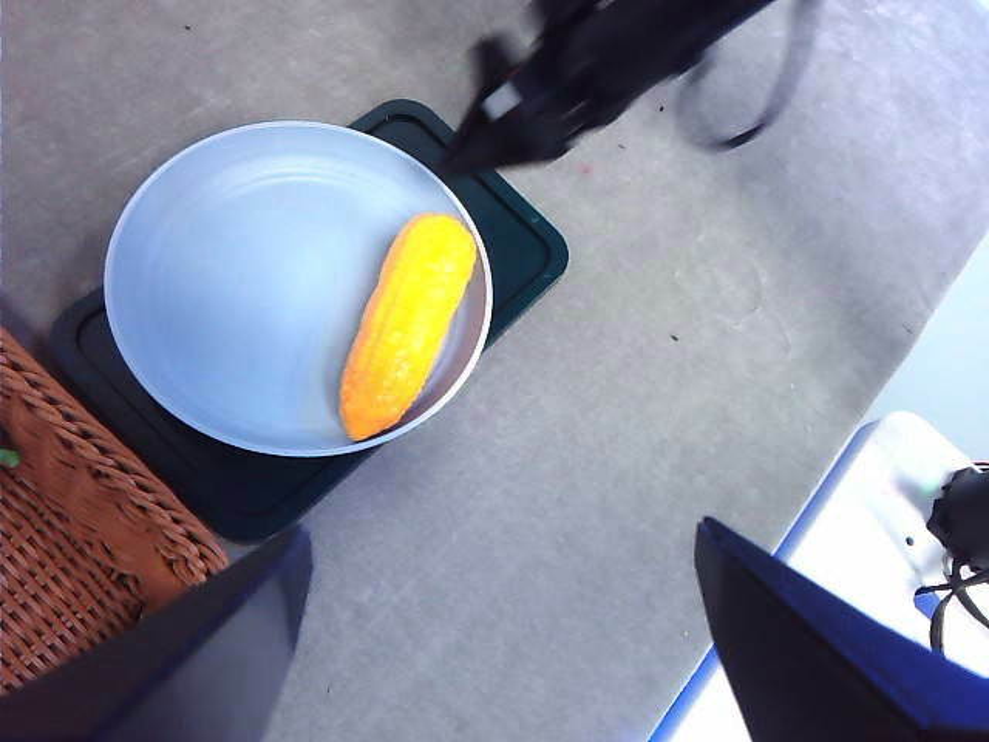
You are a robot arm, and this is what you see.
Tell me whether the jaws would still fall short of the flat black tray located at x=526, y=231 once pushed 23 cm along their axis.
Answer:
yes
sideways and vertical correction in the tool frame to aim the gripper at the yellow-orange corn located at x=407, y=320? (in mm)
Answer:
To line the gripper up with the yellow-orange corn located at x=407, y=320 in its own frame, it should move 52 mm left and 31 mm down.
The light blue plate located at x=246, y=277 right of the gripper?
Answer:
no
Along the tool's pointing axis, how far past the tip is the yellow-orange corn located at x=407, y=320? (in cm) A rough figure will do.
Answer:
In the gripper's forward direction, the gap from the tips to the yellow-orange corn located at x=407, y=320 measures 24 cm.
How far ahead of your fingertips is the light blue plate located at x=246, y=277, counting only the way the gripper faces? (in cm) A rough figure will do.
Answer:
The forward distance from the fingertips along the tool axis to the light blue plate located at x=246, y=277 is 29 cm.
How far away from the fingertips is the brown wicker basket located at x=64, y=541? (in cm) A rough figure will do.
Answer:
Measured from the fingertips, the brown wicker basket located at x=64, y=541 is 30 cm away.
